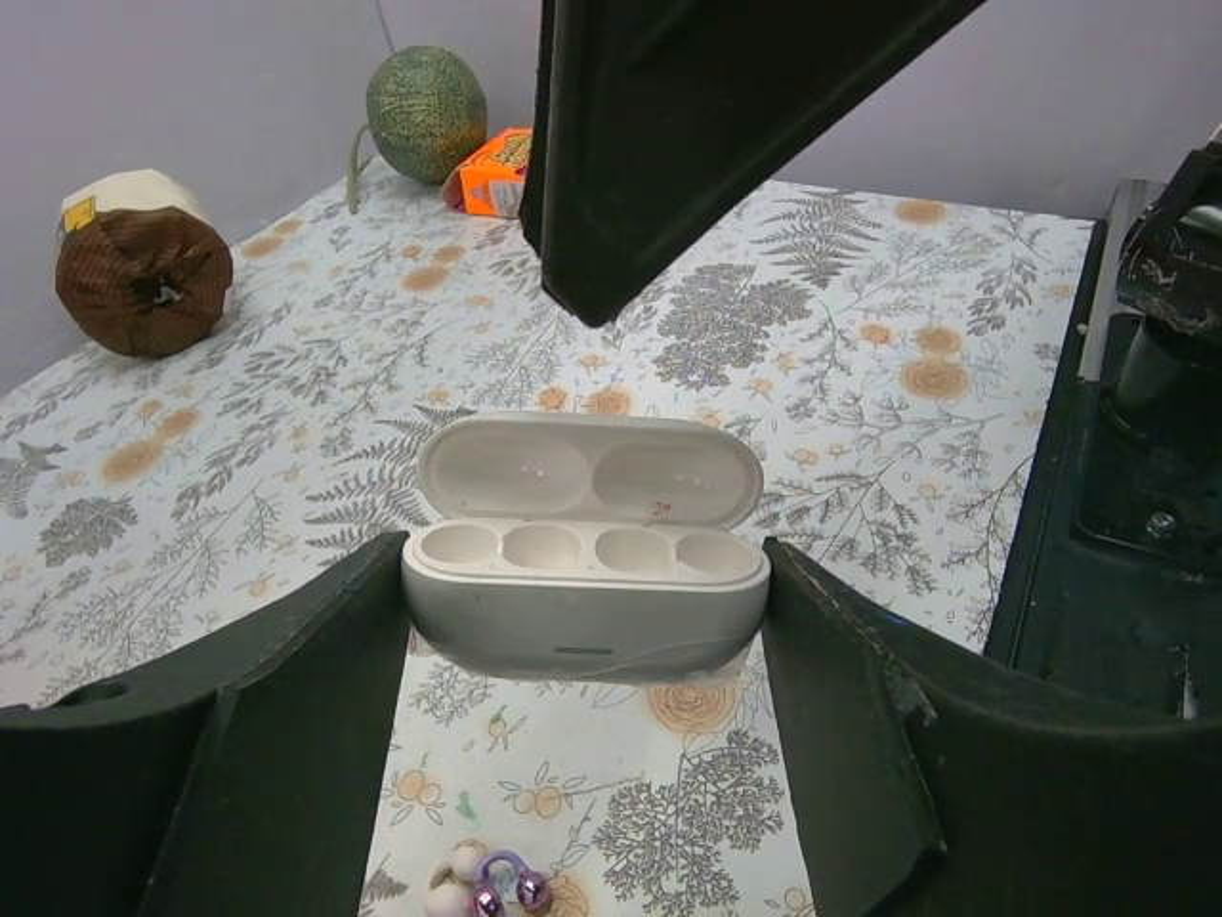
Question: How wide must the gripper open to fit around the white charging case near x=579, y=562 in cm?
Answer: It's about 6.4 centimetres across.

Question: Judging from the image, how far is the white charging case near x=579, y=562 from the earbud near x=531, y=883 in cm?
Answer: ~20.6 centimetres

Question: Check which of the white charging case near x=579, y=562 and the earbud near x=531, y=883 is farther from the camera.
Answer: The earbud is the farther one.

